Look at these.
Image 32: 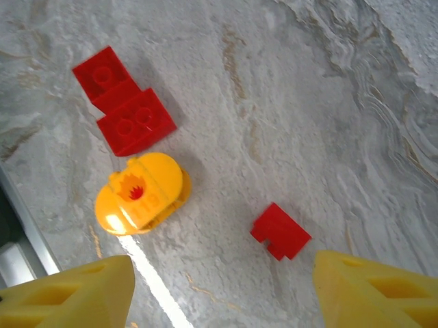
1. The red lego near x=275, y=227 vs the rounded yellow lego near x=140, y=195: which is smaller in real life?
The red lego
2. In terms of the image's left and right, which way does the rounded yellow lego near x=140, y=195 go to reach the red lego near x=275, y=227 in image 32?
Right
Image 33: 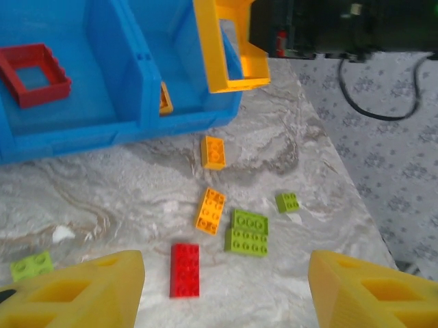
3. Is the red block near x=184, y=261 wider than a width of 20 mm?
Yes
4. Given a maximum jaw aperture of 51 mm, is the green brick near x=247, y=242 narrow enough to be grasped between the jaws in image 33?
Yes
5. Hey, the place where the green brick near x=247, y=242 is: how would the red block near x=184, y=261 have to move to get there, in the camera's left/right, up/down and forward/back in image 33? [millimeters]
83 mm right, 6 mm up, 58 mm forward
